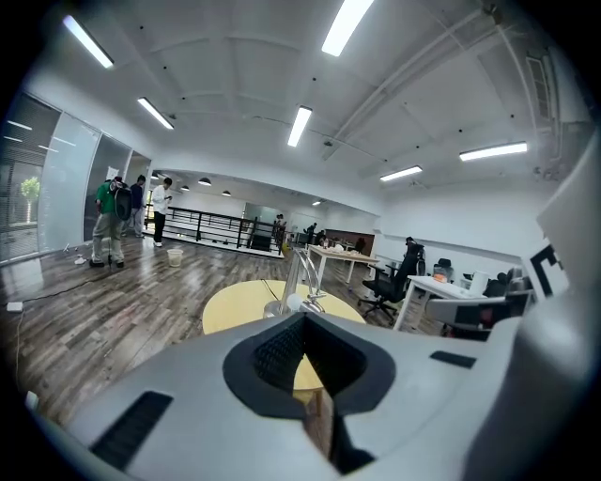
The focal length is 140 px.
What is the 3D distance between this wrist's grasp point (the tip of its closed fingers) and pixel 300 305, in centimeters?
27.3

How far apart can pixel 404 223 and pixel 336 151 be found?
3.06 m

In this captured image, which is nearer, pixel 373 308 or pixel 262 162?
pixel 373 308

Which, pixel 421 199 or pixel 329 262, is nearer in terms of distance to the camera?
pixel 421 199

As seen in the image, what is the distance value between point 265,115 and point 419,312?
16.261ft

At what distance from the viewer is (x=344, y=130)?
9.105 feet

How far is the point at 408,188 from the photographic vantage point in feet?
12.80

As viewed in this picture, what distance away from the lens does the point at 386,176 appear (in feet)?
10.35

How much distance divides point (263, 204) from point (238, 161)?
187.5cm

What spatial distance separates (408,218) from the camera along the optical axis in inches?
151.32

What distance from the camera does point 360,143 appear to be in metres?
3.02

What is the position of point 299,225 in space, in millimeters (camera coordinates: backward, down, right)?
(-5597, -647, -182)

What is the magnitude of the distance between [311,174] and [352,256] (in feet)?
9.80

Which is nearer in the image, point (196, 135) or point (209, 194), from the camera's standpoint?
point (196, 135)

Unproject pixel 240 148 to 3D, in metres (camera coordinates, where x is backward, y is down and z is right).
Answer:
(-3.509, -2.724, -1.829)

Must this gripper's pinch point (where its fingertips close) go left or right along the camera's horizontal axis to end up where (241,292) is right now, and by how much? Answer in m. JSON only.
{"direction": "left", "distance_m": 0.280}

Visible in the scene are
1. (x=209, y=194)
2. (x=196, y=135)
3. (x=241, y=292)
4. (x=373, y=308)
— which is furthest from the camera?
(x=209, y=194)

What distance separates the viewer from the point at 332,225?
5954 mm

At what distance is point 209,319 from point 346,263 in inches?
222.81

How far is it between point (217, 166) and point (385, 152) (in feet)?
15.16

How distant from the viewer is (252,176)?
373.2cm

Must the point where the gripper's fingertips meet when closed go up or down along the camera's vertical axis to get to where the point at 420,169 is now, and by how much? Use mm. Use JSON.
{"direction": "up", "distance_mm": 1600}

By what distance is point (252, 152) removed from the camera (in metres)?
3.61

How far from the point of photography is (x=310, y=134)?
3.23 m

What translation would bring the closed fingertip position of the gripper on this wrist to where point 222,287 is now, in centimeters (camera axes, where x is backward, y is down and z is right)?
(-172.3, 59.2, -118.1)

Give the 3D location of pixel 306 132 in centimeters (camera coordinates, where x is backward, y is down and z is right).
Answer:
(-318.1, -286.4, 7.6)

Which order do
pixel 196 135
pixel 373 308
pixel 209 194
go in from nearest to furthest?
pixel 373 308, pixel 196 135, pixel 209 194
